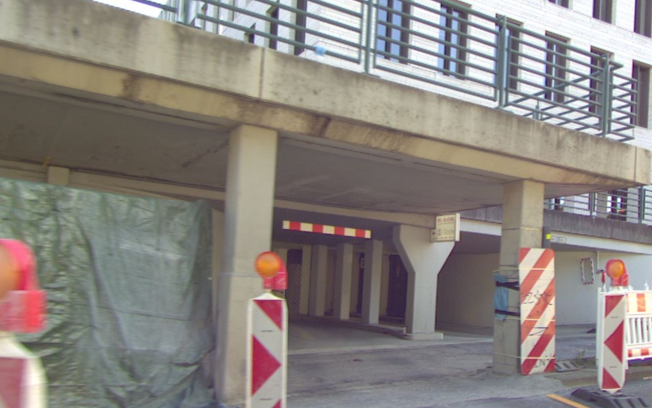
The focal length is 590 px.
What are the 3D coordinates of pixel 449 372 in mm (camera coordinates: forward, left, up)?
(8512, -1834, -2380)

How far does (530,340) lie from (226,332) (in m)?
4.10

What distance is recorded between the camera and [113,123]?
7106 millimetres

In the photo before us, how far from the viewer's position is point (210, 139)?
7.57 m

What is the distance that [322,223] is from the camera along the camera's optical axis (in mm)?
11963

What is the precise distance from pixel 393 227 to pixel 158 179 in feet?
16.7

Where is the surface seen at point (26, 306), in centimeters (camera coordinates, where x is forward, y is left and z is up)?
(193, 96, -32)

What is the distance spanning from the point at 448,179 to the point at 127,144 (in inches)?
183

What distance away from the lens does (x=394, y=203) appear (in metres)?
11.9

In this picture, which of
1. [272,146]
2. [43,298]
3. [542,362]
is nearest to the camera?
[43,298]

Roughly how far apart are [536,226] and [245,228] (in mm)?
10203

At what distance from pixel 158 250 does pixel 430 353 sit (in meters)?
6.24

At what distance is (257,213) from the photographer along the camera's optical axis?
6.12m

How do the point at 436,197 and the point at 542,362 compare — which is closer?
the point at 542,362

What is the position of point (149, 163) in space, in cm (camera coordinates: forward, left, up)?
(933, 268, 58)

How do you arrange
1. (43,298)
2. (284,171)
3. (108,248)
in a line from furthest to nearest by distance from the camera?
1. (284,171)
2. (108,248)
3. (43,298)

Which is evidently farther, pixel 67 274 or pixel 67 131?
pixel 67 131

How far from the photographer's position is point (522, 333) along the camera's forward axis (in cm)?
754

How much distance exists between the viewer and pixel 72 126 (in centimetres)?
739

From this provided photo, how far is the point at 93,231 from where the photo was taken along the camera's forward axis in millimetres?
4693

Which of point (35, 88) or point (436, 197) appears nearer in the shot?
point (35, 88)

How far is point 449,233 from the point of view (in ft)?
41.2

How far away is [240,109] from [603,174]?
549 cm
